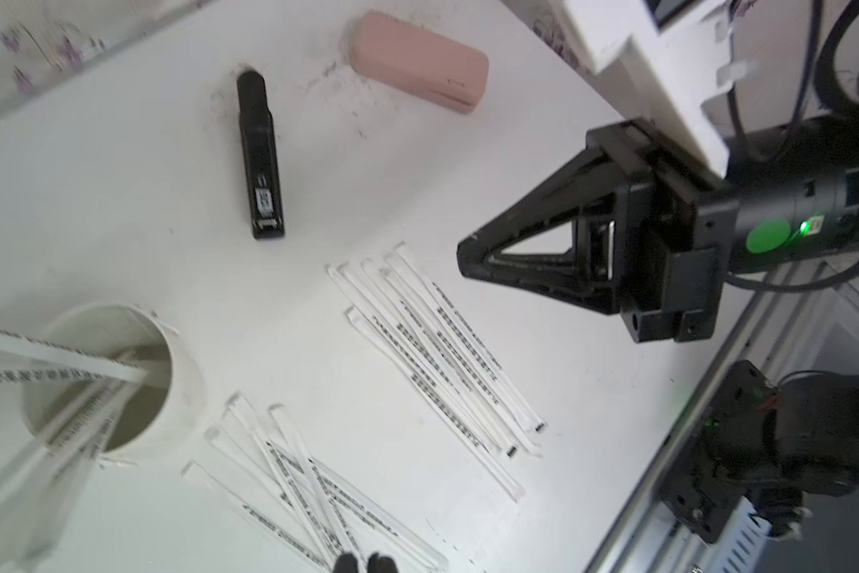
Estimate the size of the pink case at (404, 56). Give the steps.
Actual span ≈ 16.4 cm
Opposite edges: (353, 37), (484, 86)
Span in the image = √((484 − 353)² + (86 − 37)²) = 140 px
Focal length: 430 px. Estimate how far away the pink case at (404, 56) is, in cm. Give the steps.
Distance from the camera = focal length × actual span / span in the image = 430 × 16.4 / 140 = 50.4 cm
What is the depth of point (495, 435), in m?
0.43
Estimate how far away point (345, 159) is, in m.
0.49
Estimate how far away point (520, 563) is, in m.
0.40
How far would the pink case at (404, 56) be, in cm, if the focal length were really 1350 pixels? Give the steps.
Distance from the camera = focal length × actual span / span in the image = 1350 × 16.4 / 140 = 158.1 cm
